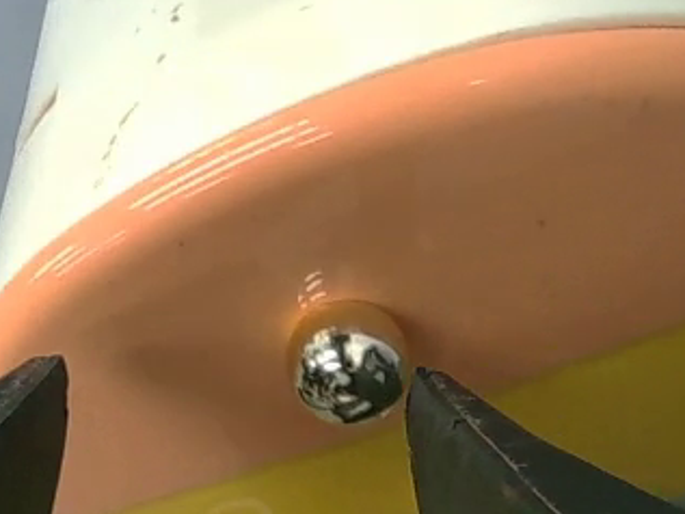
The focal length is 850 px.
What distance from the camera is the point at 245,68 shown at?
14.3cm

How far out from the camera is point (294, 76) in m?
0.136

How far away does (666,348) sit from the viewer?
0.175 m

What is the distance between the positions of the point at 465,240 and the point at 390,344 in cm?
2.3

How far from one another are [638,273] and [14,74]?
1.368 feet

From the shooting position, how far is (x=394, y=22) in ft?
0.449

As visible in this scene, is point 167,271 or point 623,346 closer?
point 167,271

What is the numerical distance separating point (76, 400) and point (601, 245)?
0.335 ft

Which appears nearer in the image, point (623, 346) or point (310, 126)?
point (310, 126)

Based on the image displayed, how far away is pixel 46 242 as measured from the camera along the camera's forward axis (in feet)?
0.483

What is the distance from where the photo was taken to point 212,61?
14.9cm

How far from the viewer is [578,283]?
0.521 feet

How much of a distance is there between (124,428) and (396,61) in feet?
0.304

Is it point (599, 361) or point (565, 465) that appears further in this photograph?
point (599, 361)

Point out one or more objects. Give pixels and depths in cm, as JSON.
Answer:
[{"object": "chrome knob", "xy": [348, 370], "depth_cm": 15.2}]

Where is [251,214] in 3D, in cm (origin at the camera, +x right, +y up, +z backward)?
(-1.5, 0.7, -13.7)

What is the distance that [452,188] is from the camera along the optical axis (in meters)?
0.138

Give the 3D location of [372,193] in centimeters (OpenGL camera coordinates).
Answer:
(0.4, 1.0, -13.7)
